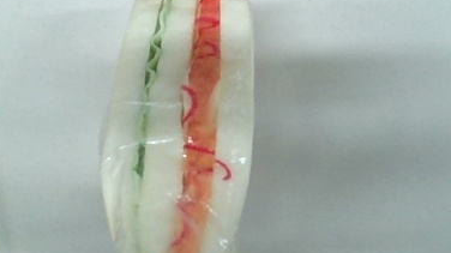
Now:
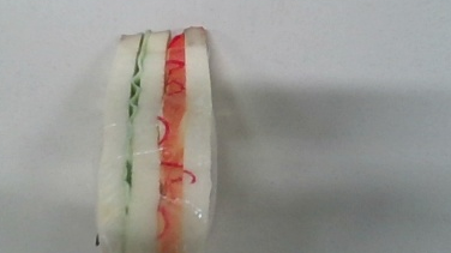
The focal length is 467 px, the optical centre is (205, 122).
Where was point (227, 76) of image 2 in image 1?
[285, 45]
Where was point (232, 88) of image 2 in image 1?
[291, 56]
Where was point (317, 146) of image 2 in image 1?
[374, 105]
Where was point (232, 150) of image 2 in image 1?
[293, 115]
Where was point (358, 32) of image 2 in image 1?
out of view
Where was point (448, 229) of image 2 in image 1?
out of view
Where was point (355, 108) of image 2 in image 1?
[409, 66]
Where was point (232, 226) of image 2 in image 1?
[296, 186]
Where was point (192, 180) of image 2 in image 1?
moved
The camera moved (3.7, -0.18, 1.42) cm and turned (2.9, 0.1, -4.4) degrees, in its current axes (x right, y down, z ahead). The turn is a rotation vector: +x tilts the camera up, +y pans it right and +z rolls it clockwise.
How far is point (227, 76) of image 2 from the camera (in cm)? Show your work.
Same point in image 1: (285, 45)
Lens distortion: small
With the camera's turn undone = (285, 45) rotated by (-2.9, -0.1, 4.4) degrees = (288, 75)
Shift in x = 288 − 227 = 61 px
Pixels from centre = 288 − 205 = 83 px
Depth = (focal length × move right − pixels from centre × move ahead) / shift = (467 × 3.7 − 83 × 1.42) / 61 = (1727.9 − 117.86) / 61 = 1610.04 / 61 = 26.4 cm
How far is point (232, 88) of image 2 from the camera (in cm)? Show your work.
Same point in image 1: (291, 56)
Lens distortion: small
With the camera's turn undone = (291, 56) rotated by (-2.9, -0.1, 4.4) degrees = (294, 87)
Shift in x = 294 − 232 = 62 px
Pixels from centre = 294 − 205 = 89 px
Depth = (focal length × move right − pixels from centre × move ahead) / shift = (467 × 3.7 − 89 × 1.42) / 62 = (1727.9 − 126.38) / 62 = 1601.52 / 62 = 25.8 cm
